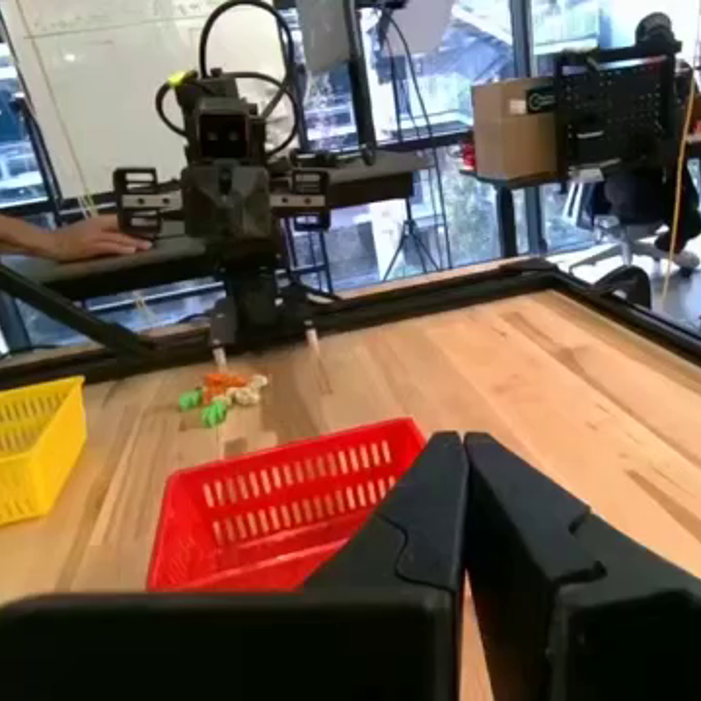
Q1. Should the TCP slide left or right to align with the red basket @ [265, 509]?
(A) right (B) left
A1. (B)

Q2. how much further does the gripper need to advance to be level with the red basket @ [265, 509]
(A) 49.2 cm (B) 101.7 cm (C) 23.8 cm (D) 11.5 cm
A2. (C)

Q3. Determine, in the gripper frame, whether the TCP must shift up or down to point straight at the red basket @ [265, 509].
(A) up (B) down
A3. (B)

